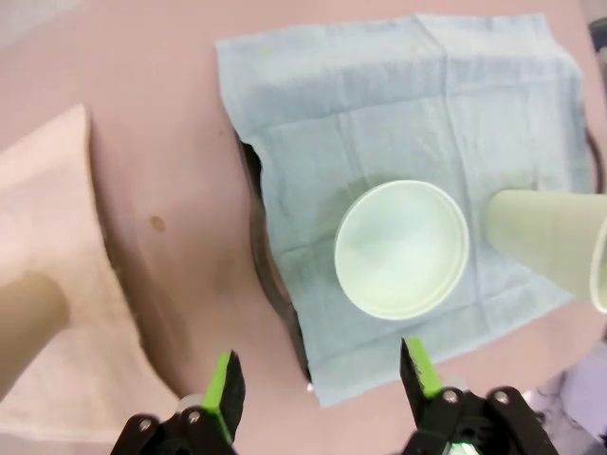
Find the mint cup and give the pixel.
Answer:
(545, 247)

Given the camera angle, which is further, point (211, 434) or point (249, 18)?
point (249, 18)

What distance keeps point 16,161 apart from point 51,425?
0.294 m

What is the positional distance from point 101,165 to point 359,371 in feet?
1.062

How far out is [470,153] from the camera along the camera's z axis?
32.7cm

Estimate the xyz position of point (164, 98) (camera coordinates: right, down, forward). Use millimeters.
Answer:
(-114, -116, 262)

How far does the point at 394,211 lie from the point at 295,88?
0.448ft

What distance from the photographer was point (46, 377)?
0.271 meters

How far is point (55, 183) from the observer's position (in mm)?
245

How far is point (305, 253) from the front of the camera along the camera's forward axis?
0.308 m

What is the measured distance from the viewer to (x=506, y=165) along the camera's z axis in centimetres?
33.1

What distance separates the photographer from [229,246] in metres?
0.302

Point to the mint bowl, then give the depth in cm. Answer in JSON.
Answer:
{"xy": [403, 247], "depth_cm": 30.3}

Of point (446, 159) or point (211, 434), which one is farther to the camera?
point (446, 159)

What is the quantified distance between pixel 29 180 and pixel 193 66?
17.6cm

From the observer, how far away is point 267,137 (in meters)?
0.280

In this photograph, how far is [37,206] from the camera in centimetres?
23.8

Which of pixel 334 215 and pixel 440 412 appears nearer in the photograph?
pixel 440 412

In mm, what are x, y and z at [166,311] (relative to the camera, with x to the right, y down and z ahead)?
(-124, 72, 302)
